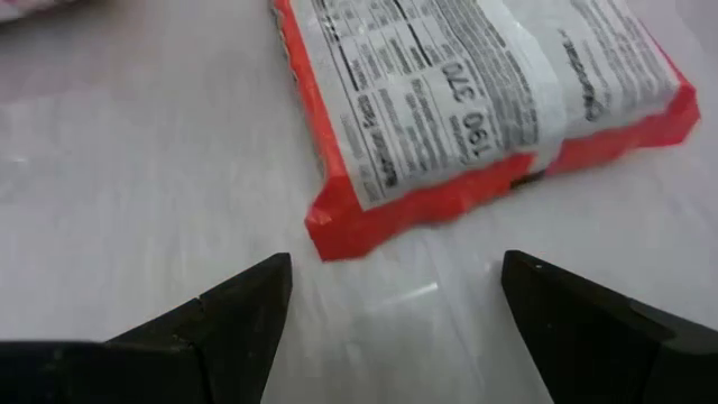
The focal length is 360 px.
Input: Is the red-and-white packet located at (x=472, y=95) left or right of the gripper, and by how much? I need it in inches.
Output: About 0.7 in to the right.
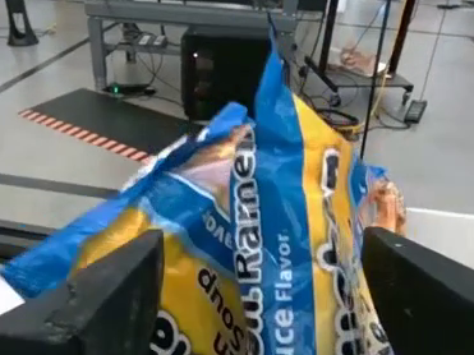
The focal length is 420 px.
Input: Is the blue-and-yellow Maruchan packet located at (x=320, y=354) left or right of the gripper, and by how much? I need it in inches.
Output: About 0.5 in to the right.
